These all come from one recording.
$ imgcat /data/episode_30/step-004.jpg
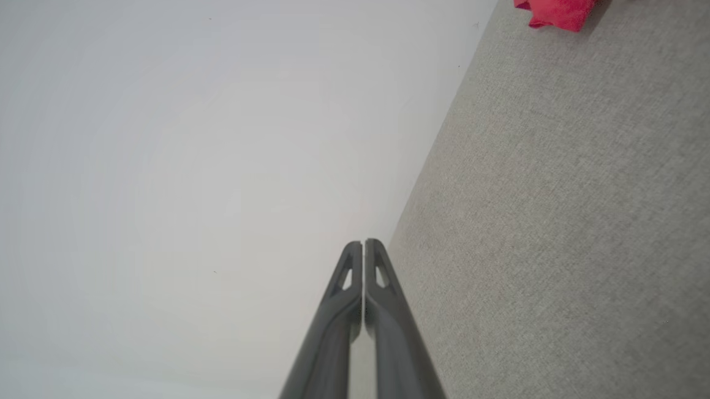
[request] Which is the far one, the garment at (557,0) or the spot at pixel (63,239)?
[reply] the spot at pixel (63,239)
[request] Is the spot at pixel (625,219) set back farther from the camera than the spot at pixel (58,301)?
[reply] no
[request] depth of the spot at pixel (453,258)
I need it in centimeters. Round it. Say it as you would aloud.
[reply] twenty-seven centimetres
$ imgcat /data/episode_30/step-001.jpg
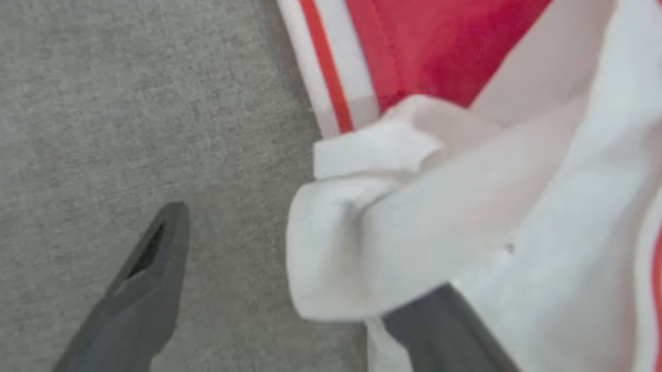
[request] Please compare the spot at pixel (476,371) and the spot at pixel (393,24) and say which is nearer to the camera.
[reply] the spot at pixel (476,371)
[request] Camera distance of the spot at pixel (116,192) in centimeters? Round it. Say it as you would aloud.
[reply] ten centimetres
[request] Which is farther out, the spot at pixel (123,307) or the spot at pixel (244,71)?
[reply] the spot at pixel (244,71)
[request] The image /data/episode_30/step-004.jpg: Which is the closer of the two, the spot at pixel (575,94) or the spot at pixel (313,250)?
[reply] the spot at pixel (575,94)
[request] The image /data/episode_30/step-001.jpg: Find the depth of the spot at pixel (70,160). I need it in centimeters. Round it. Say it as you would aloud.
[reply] ten centimetres
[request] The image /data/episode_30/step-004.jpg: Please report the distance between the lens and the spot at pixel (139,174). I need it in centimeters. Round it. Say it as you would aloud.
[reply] fifty-six centimetres
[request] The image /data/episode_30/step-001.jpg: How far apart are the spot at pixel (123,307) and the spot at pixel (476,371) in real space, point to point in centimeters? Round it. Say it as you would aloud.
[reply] five centimetres
